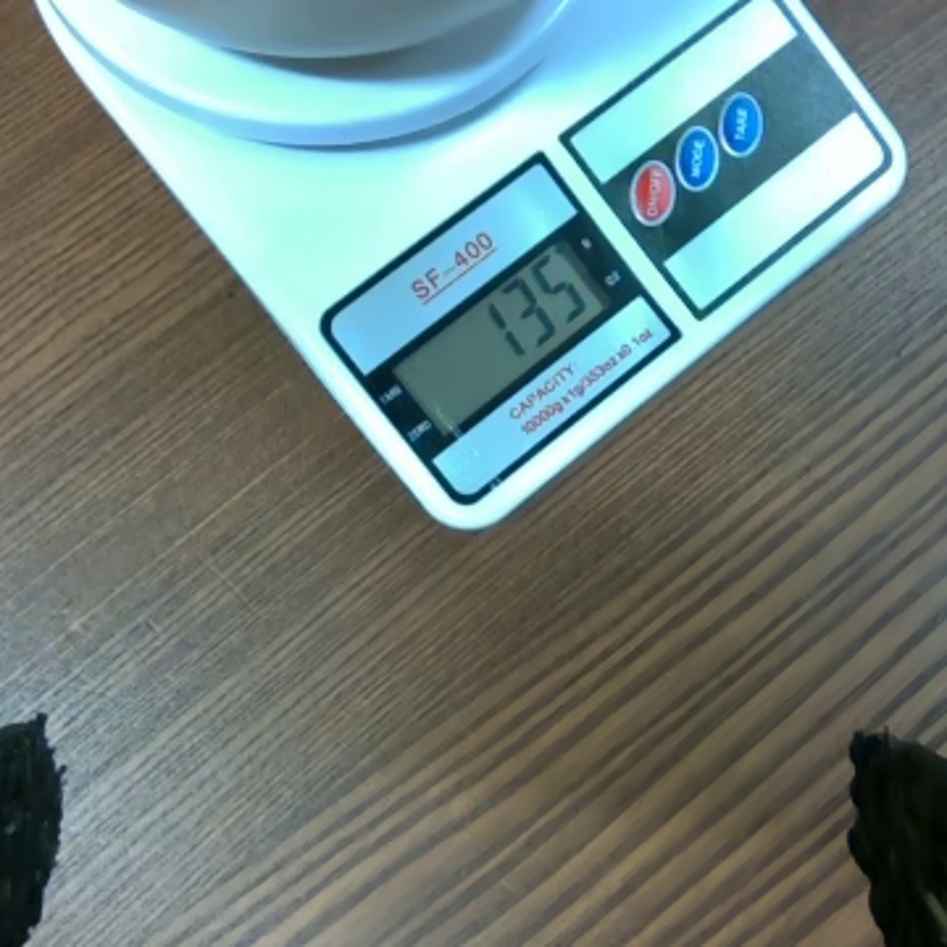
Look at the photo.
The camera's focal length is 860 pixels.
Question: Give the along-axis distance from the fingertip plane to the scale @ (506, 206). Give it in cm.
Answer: 13.7 cm

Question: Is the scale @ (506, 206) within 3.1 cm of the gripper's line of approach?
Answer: No

